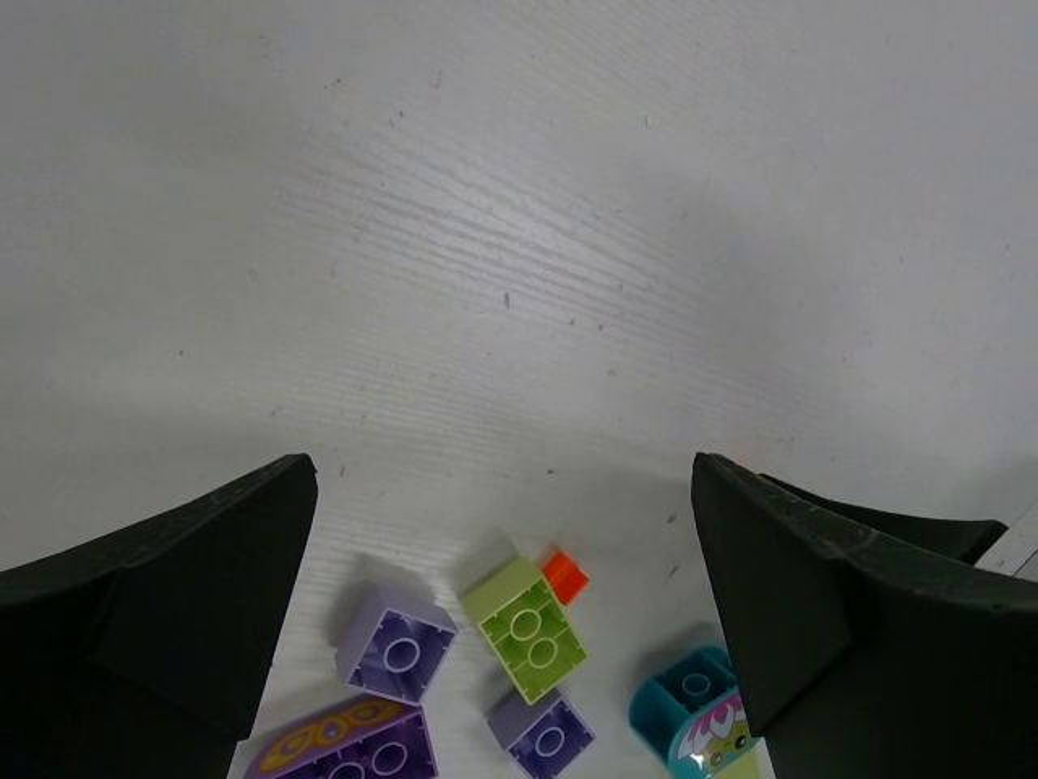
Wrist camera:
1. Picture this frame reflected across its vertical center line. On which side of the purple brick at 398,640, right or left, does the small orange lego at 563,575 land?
Left
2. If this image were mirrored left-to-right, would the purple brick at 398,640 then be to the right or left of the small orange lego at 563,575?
Right
